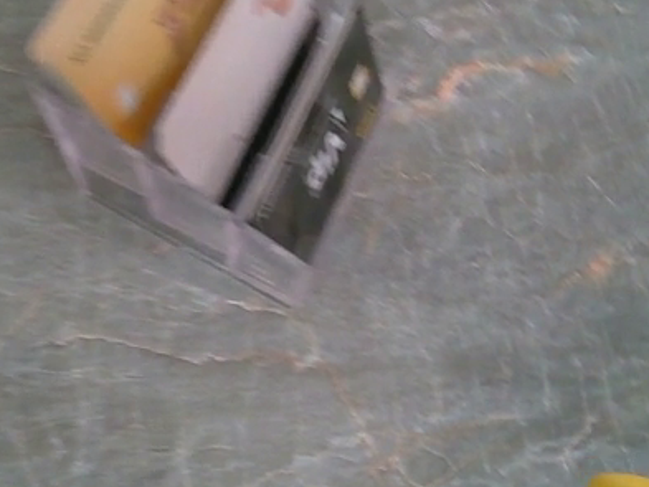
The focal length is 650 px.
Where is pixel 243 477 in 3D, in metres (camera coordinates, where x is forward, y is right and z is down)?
(0.233, -0.030, 0.086)

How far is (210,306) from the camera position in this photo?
23.9 cm

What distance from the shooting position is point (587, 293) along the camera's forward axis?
0.32 m

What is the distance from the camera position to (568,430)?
0.30 m

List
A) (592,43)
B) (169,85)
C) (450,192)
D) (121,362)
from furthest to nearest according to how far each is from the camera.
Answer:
(592,43) > (450,192) > (121,362) > (169,85)

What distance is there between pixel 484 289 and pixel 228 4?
6.57 inches

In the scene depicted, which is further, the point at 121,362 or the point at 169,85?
the point at 121,362

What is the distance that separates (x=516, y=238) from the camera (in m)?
0.31

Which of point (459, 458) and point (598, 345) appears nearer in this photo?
point (459, 458)

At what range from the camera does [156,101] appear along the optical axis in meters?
0.20

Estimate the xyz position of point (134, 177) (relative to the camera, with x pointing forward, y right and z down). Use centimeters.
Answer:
(19.3, -5.8, -2.0)

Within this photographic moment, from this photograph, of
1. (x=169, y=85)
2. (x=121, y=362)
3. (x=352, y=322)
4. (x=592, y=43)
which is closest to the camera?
(x=169, y=85)

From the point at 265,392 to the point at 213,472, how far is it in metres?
0.04

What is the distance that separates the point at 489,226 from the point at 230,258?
130 millimetres

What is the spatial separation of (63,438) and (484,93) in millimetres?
235

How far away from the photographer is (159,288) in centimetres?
23.2

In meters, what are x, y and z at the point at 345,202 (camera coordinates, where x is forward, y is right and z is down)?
(0.271, 0.008, -0.017)

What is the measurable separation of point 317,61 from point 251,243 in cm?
6.5

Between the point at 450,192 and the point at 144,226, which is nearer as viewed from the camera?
the point at 144,226

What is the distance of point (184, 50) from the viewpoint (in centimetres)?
20.2

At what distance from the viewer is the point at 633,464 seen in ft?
1.03

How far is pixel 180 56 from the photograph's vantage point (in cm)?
20.2
